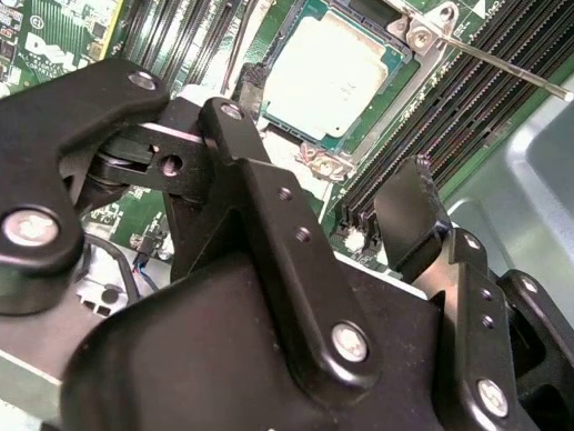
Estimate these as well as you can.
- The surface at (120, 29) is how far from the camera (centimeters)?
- I'd say 17.7 cm.
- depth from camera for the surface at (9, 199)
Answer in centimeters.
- Approximately 6.4 cm.
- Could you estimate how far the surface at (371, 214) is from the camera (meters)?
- Depth: 0.236 m.
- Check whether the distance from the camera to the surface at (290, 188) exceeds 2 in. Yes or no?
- Yes
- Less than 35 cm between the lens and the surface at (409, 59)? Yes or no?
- Yes
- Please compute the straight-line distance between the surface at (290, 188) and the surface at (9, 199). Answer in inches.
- Estimated: 2.0 in.
